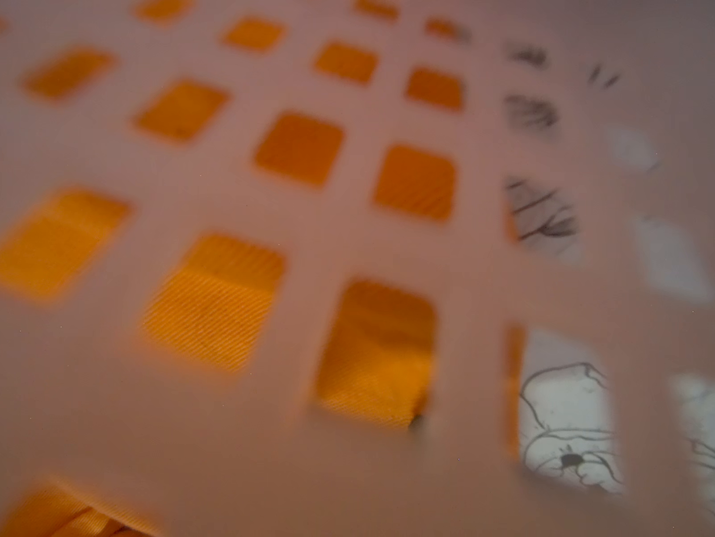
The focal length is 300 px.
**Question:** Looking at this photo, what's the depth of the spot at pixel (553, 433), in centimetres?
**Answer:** I'd say 9.4cm.

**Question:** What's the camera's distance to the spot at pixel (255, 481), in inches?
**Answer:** It's about 2.6in away.

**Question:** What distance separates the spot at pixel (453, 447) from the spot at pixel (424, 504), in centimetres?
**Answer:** roughly 1.3cm

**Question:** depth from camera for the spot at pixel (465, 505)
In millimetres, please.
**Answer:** I'd estimate 67mm.

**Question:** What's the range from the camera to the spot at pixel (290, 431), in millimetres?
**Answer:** Its depth is about 71mm.

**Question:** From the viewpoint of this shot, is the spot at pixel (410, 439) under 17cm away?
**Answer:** Yep

